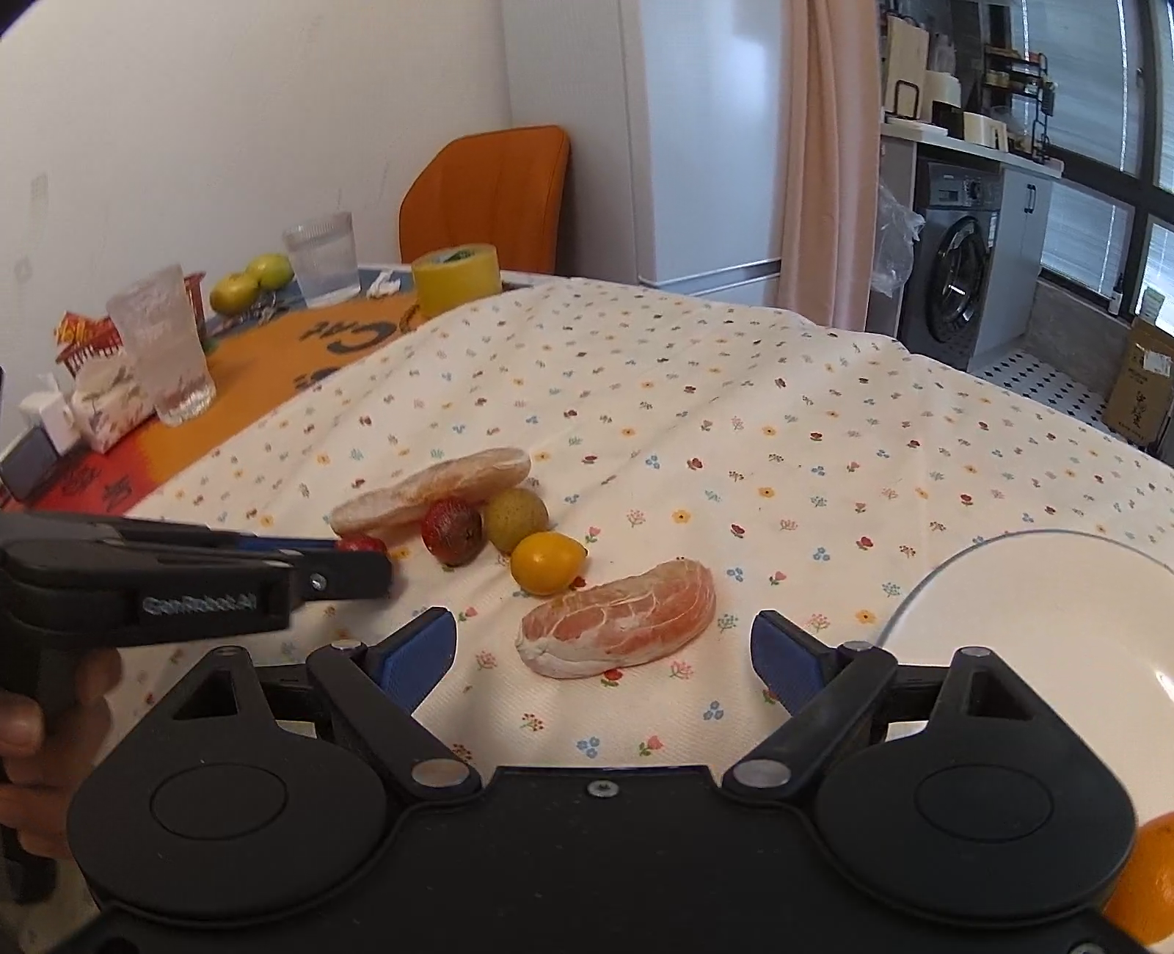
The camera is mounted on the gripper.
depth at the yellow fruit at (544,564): 20 cm.
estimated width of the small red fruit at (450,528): 3 cm.
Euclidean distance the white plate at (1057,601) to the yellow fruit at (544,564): 20 cm.
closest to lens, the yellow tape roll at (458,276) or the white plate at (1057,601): The white plate.
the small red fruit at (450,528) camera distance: 21 cm.
